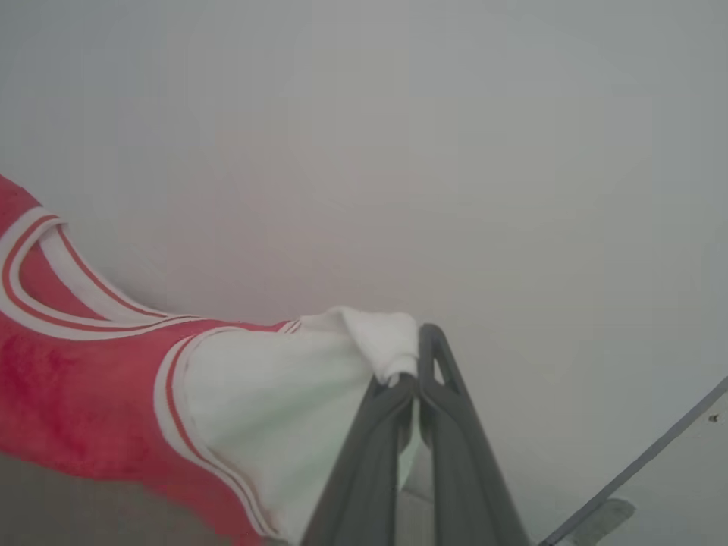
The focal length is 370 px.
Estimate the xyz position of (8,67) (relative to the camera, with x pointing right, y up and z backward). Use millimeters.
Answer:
(-334, 193, -367)

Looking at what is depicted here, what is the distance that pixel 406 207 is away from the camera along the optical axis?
317mm

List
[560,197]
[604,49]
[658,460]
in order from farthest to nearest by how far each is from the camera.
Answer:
[658,460] > [560,197] > [604,49]

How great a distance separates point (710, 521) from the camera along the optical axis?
0.410m

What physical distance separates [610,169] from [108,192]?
461 mm

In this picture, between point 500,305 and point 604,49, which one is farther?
point 500,305

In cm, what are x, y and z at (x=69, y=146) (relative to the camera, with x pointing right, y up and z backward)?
(-28.7, 12.3, -38.7)

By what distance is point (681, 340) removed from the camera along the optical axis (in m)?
0.295

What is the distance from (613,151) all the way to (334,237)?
237mm

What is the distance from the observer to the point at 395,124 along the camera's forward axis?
0.952 feet

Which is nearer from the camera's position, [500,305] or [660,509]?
[500,305]

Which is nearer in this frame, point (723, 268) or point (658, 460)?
point (723, 268)

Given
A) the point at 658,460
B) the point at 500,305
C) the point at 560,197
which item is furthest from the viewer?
the point at 658,460

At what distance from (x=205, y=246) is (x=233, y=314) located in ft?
0.265

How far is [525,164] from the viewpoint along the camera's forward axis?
274 mm

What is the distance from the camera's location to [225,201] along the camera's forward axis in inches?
14.37

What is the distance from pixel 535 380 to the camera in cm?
35.8

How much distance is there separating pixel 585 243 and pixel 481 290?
9.5cm

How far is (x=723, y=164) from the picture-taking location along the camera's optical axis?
0.233m

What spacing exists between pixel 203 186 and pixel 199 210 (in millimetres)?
26

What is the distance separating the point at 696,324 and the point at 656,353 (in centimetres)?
4.1

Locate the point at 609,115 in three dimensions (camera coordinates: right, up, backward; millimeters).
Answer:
(173, 112, -244)

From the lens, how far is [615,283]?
0.291 meters
